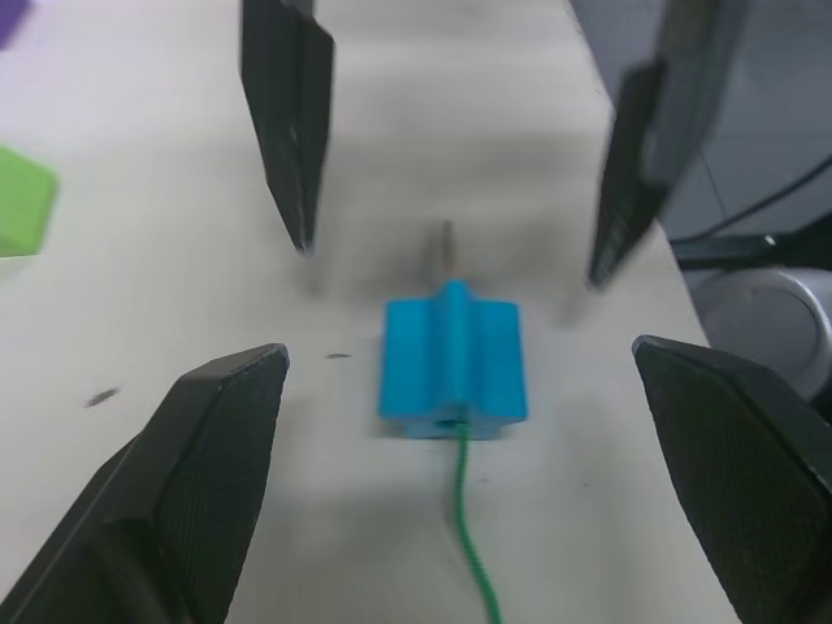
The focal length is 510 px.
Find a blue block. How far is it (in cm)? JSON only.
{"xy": [451, 360], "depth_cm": 11.1}
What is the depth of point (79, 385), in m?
0.134
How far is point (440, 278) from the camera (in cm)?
15.0
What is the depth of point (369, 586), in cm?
11.2
